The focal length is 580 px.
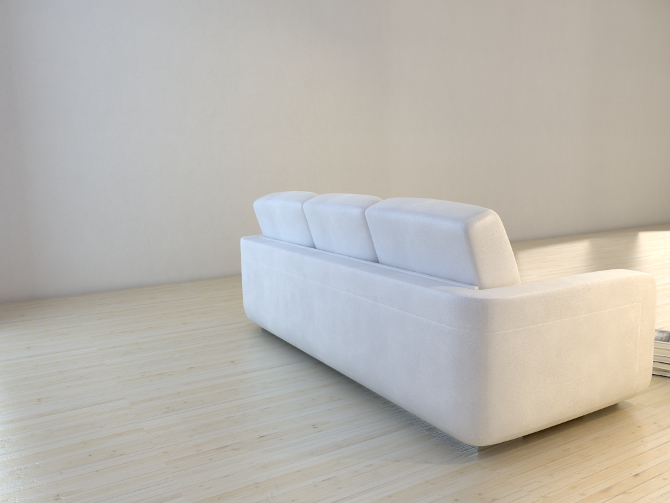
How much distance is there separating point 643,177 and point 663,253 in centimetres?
284

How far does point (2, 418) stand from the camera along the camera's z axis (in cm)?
238

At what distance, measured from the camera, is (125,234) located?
4.91 meters

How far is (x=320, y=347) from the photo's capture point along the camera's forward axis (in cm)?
274

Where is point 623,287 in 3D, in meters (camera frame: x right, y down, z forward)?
(1.06, 0.13, 2.12)

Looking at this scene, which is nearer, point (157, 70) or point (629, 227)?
point (157, 70)

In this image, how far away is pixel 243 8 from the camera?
519 centimetres

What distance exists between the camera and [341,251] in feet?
8.99

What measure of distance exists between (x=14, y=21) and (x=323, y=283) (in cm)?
343

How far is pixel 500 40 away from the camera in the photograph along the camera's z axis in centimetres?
677

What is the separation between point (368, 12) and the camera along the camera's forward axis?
19.2ft

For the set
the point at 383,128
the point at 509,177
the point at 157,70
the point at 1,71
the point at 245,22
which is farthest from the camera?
the point at 509,177

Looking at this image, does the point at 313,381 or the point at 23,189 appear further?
the point at 23,189

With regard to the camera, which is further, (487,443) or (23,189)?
(23,189)

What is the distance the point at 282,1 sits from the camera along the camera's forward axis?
5.37m

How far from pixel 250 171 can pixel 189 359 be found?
2696 millimetres

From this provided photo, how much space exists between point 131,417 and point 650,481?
74.6 inches

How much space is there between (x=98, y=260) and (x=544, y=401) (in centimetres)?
393

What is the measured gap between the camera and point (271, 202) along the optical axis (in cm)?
324

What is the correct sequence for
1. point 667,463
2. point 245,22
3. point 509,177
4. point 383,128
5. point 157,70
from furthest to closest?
point 509,177 > point 383,128 > point 245,22 > point 157,70 > point 667,463

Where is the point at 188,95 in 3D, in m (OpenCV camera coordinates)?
(-1.27, -1.35, 5.04)

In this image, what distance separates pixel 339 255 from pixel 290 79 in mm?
3266

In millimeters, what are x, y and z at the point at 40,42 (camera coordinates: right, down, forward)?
(-2252, -1597, 4433)
